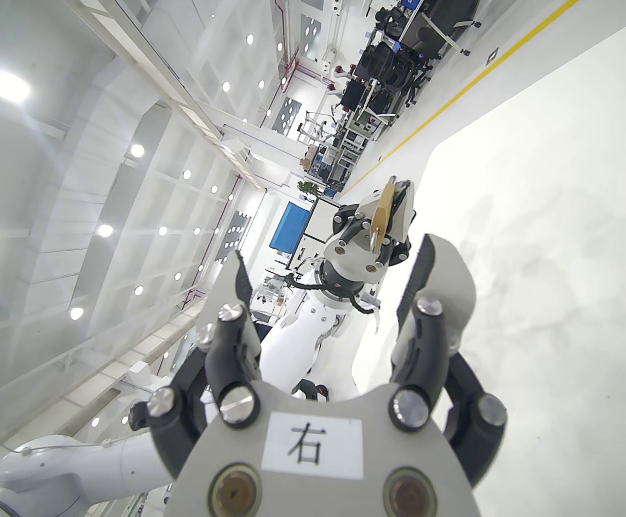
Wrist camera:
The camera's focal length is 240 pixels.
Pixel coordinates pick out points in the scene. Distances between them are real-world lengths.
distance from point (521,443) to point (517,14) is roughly 9.4 feet
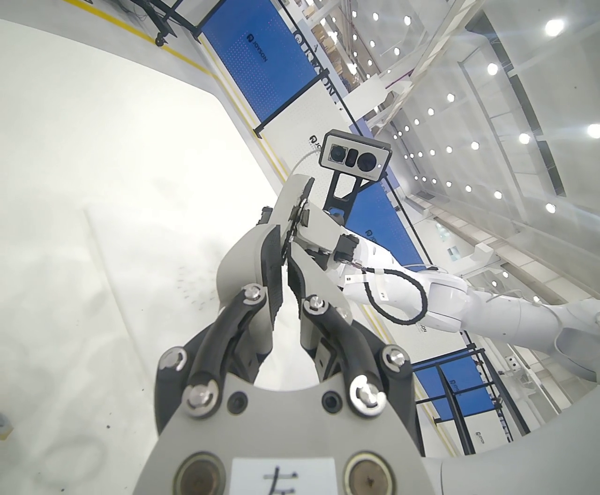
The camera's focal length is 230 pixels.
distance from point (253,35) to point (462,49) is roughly 14.2 feet
